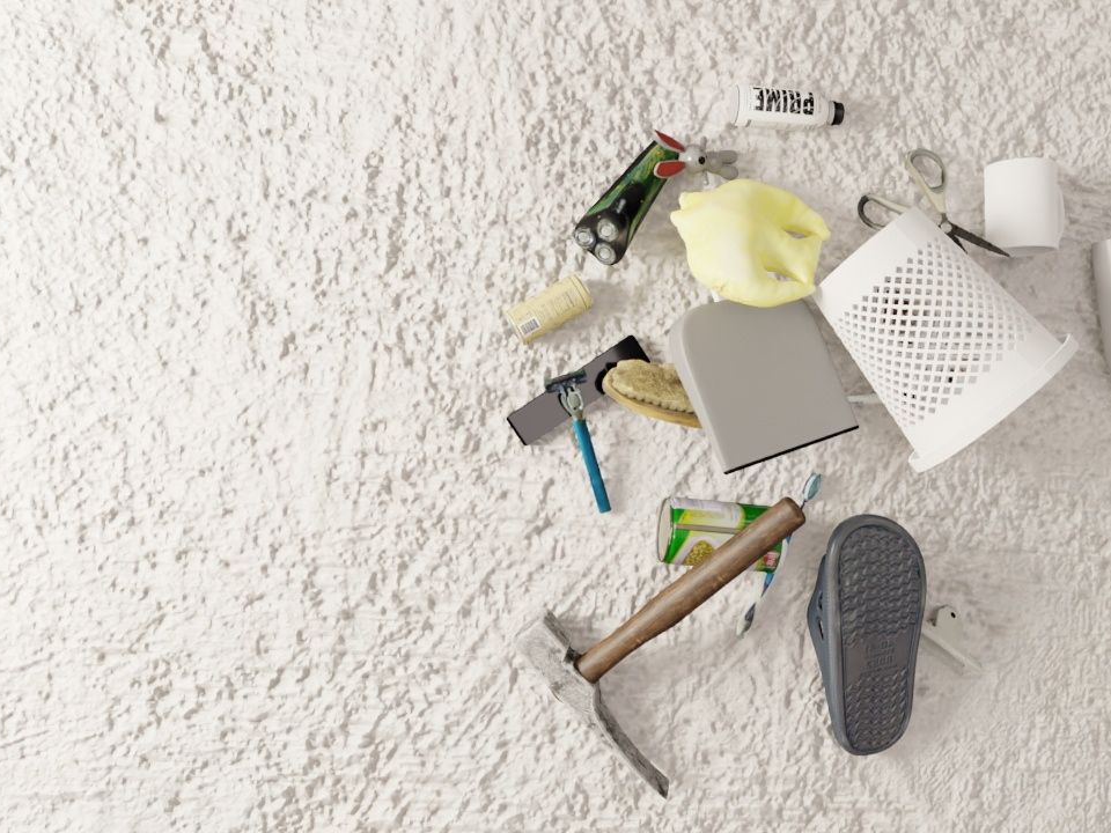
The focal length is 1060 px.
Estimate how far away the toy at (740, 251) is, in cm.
103.6
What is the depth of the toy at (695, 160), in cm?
104.8
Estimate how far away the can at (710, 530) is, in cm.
104.9
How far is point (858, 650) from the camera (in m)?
1.04
